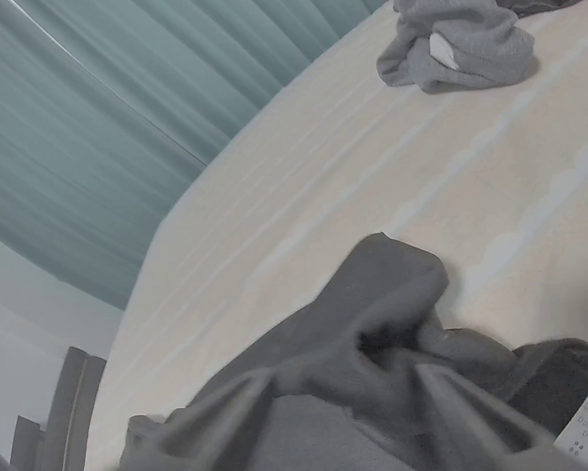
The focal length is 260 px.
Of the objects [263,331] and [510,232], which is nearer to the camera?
[510,232]

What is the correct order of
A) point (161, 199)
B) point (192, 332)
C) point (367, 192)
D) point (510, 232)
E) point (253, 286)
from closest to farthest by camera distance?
point (510, 232) < point (367, 192) < point (253, 286) < point (192, 332) < point (161, 199)

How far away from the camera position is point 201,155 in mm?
1457

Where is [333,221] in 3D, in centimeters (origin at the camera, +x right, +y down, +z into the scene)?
(3.7, -1.3, 24.4)

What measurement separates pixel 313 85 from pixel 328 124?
338mm

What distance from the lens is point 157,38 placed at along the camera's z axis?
1.058m

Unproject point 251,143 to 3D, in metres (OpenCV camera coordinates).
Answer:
(-0.125, -0.262, 0.742)

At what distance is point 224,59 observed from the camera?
3.841ft

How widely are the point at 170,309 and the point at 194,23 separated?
130.8 centimetres

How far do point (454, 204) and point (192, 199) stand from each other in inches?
37.03

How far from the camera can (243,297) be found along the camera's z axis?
291mm

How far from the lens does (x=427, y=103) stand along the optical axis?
239 mm

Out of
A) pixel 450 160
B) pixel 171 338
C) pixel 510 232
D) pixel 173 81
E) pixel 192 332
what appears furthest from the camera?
pixel 173 81

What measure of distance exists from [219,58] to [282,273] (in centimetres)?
133.9

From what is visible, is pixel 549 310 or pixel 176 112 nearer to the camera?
pixel 549 310

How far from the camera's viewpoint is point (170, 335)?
40.3 centimetres

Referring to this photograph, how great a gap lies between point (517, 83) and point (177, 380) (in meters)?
0.496

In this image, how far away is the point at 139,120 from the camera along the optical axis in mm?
1287

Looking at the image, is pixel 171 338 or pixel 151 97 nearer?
pixel 171 338

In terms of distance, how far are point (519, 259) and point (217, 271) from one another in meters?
0.364

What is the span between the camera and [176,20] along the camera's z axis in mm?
1021

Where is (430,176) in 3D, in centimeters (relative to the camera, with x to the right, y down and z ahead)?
(10.6, -4.7, 18.5)

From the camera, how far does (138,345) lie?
1.735ft
